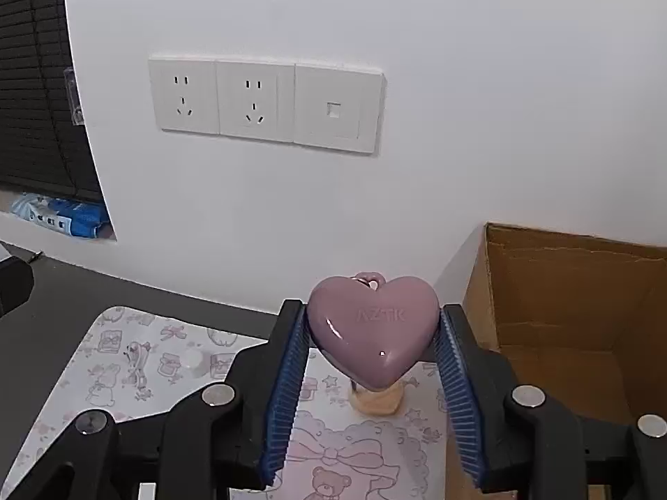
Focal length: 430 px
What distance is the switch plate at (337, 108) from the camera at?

Close to 41.0 cm.

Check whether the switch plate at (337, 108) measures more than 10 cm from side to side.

no

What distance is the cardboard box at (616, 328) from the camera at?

52.8 cm or so.

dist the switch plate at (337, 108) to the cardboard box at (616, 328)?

48.7 cm

